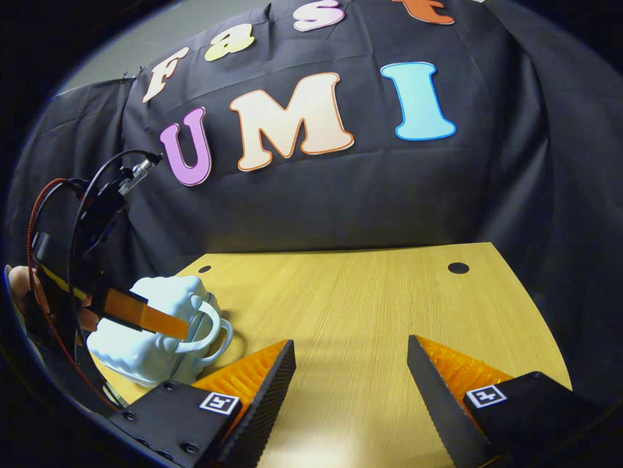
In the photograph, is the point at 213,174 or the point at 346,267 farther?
the point at 213,174

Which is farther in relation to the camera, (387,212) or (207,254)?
(207,254)

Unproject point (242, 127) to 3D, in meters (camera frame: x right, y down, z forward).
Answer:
(-0.237, -0.391, 0.656)

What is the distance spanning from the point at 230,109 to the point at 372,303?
0.791 meters

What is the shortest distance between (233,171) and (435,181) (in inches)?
24.68

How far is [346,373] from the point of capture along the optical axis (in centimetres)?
30.7

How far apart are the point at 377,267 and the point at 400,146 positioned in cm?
37.8

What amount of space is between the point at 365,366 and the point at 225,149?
786mm

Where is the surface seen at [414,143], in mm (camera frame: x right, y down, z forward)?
(264, -283, 532)

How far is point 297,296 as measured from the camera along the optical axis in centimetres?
55.2

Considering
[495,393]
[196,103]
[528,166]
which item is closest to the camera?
[495,393]

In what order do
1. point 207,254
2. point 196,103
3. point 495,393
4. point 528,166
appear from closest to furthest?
point 495,393
point 528,166
point 196,103
point 207,254

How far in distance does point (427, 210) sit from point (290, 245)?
45.6 cm

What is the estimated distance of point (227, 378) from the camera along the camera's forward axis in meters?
0.095

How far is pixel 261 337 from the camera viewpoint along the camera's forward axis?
1.418 feet

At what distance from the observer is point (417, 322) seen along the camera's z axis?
0.373 m

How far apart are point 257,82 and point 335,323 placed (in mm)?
820

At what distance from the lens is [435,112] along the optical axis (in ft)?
1.564

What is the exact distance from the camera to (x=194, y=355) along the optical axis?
0.306 metres

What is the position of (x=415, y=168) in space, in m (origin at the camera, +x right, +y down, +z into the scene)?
(0.273, -0.207, 0.558)

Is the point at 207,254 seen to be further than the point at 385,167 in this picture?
Yes

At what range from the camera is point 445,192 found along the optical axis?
0.555m

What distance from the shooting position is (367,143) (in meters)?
0.573
